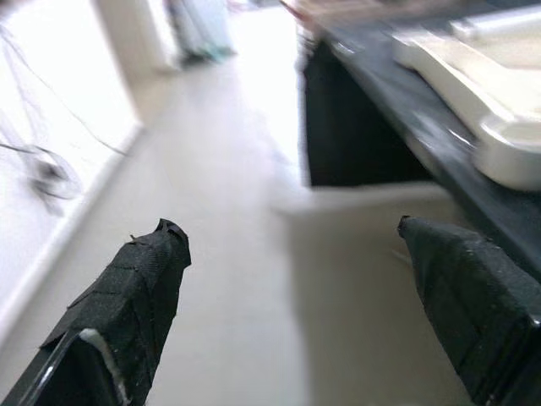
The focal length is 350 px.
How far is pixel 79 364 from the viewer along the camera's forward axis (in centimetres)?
5.9

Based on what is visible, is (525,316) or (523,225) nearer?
(525,316)

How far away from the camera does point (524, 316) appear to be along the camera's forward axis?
6.0cm

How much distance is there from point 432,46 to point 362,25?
516mm

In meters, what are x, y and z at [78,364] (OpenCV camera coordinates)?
(-0.034, 0.028, 0.059)

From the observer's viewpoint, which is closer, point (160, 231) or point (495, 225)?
point (160, 231)

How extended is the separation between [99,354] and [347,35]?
0.963 meters

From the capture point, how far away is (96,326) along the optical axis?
2.40 inches

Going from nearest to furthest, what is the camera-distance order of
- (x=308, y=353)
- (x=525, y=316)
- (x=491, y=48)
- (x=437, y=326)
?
(x=525, y=316) < (x=437, y=326) < (x=491, y=48) < (x=308, y=353)

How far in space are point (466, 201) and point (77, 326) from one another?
304mm

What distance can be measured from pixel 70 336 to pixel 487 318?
0.254 feet

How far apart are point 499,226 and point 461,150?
4.82 inches

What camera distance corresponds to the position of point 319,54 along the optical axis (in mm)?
870

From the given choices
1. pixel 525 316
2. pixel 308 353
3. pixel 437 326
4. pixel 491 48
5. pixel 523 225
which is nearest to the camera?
pixel 525 316

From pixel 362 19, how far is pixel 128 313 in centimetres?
119.1

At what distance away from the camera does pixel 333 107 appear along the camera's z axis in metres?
0.897

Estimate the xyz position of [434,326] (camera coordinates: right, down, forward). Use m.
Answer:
(0.041, 0.031, 0.087)

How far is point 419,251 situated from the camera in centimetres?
9.4

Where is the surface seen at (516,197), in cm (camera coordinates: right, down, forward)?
(19.7, -0.4, 27.8)

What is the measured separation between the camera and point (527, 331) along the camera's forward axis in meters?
0.060

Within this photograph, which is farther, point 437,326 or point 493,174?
point 493,174

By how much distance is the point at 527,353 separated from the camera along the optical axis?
0.198ft

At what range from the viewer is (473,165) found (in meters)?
0.326
